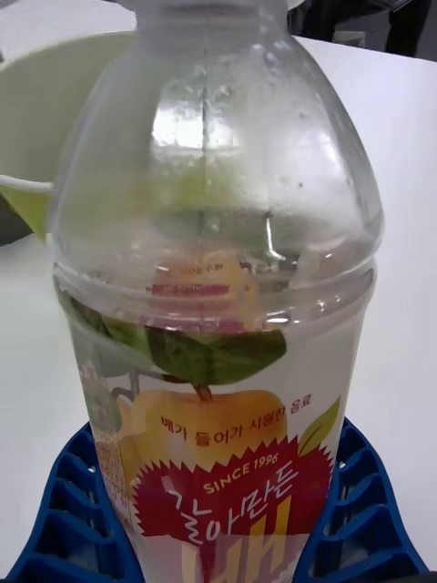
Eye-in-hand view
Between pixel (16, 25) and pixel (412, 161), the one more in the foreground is pixel (412, 161).
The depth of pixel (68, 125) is 33.8 cm.
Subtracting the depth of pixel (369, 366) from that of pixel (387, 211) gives 11.9 cm.
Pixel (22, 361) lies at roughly 37.6 cm from the camera.
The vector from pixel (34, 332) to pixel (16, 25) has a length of 90.4 cm.
